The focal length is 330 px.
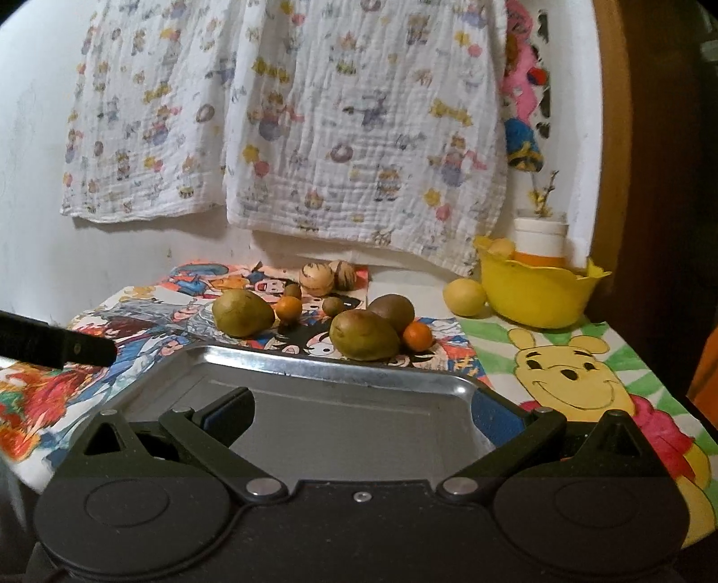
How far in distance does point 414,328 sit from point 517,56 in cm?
52.4

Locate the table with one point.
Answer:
(418, 287)

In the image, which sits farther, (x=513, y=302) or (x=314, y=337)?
(x=513, y=302)

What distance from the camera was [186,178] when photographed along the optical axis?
513mm

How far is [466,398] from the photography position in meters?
0.28

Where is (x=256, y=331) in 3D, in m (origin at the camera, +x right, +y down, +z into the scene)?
(-0.123, 0.025, 0.371)

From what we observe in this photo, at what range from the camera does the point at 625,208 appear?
0.38 m

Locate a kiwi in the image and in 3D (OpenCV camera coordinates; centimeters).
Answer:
(391, 311), at (3.1, 0.1, 37.2)

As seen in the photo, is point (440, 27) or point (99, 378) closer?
point (99, 378)

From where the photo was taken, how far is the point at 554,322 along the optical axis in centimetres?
41.2

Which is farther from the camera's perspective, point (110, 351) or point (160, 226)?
point (160, 226)

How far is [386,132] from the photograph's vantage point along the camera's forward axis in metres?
0.49

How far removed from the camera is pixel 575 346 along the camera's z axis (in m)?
0.39

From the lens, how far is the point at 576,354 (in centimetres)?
37.1

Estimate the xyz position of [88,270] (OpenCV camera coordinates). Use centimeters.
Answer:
(-69.9, -9.9, 63.3)

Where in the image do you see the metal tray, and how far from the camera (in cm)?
(344, 419), 25.5 cm

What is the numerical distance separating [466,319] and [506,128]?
13.43 inches

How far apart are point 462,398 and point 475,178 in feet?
1.21

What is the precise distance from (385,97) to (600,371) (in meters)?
0.51

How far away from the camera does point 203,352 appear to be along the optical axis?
1.049 feet
